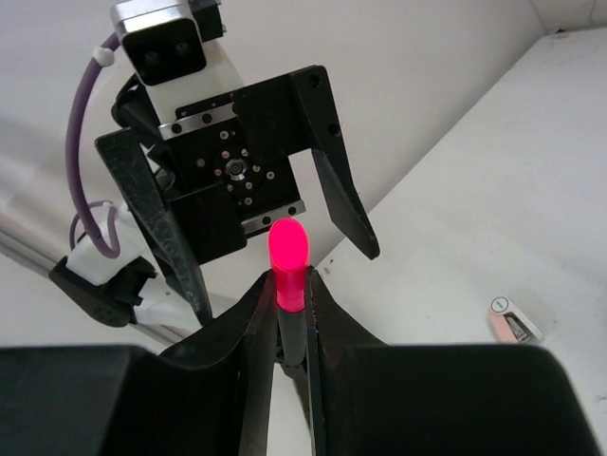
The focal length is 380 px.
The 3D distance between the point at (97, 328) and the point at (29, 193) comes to 11.5 in.
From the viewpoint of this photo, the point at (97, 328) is 29.8 in away.
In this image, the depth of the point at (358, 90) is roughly 30.1 in.
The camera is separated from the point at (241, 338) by 3.2 in.
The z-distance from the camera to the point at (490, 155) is 25.9 in.
